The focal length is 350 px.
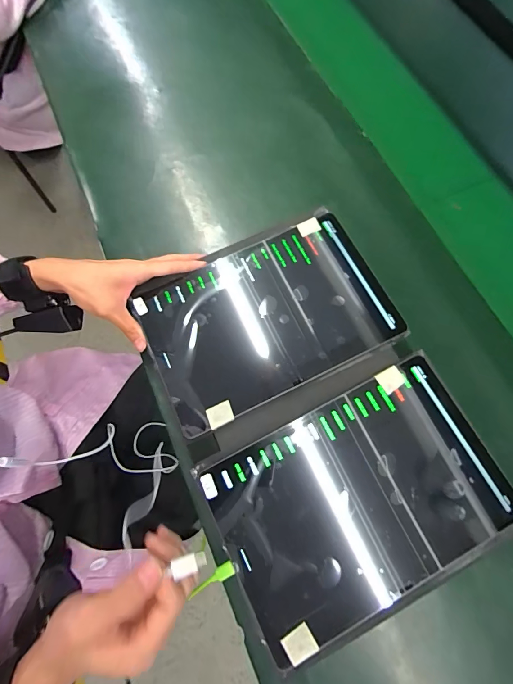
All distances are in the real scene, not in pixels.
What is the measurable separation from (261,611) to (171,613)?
10.1 cm

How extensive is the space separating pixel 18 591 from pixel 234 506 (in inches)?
7.89

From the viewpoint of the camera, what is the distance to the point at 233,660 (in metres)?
0.90

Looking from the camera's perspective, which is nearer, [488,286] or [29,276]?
[29,276]

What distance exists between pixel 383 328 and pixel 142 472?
1.102 feet

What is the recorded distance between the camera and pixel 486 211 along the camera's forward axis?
17.10 inches

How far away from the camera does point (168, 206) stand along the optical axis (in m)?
0.46

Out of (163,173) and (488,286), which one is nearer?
(488,286)

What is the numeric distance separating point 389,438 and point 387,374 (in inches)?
2.44

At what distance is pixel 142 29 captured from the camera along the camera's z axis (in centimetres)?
55.5

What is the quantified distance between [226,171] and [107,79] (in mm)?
273

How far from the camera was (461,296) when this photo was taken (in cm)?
41.3

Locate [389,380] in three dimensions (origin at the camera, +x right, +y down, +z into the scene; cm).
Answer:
(13.3, 3.7, 35.0)

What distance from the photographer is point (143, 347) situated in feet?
1.22

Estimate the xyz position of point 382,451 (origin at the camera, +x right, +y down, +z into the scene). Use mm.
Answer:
(119, 102, 331)

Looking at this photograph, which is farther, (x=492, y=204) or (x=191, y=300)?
(x=492, y=204)

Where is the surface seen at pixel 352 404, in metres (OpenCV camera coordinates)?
(0.095, 0.060, 0.346)

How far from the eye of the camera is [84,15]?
568mm

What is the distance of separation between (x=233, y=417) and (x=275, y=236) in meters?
0.21

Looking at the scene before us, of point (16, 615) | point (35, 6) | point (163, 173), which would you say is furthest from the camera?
point (35, 6)

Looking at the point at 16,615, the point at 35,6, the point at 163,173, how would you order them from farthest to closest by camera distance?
the point at 35,6 → the point at 163,173 → the point at 16,615

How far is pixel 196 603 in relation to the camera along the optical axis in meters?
0.94

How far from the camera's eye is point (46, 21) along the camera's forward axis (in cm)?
57.1
